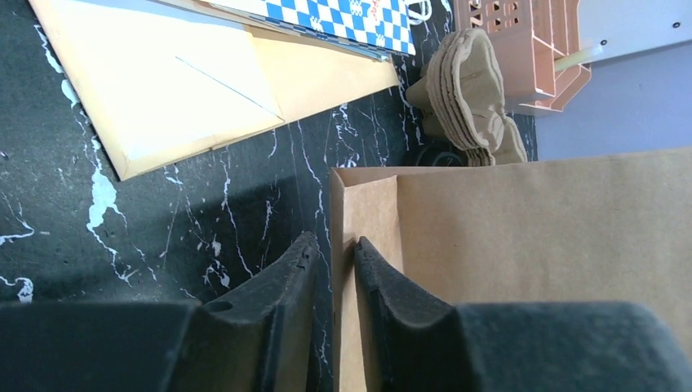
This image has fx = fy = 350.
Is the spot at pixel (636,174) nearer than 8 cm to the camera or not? No.
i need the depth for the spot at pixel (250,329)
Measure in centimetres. 4.4
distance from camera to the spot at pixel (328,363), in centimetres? 28.5
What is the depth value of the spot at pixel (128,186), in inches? 7.4
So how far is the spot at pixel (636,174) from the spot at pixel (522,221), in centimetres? 5.2
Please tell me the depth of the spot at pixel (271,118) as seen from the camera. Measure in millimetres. 239
